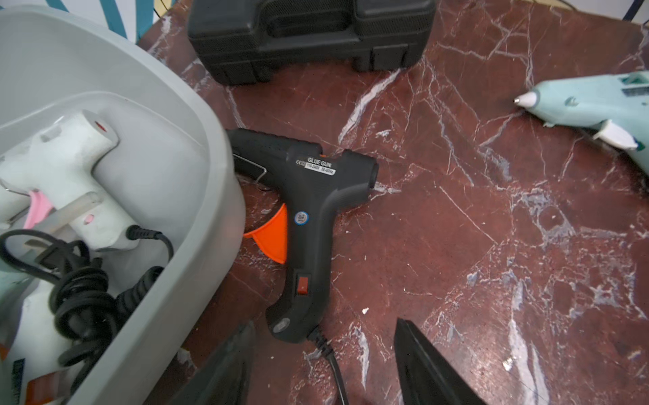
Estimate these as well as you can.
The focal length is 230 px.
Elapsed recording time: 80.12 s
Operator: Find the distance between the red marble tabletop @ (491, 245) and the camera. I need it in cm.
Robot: 18.3
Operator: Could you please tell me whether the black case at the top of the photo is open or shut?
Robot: The black case is shut.
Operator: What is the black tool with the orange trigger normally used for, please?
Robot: It is normally used to melt and apply hot glue for sticking things together.
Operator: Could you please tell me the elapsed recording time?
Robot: 80.12 seconds
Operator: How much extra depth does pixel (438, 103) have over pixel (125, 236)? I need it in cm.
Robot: 3.9
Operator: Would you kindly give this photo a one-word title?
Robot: Tools
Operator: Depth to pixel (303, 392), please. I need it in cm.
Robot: 16.4
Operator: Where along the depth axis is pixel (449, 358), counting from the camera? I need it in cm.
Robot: 16.2
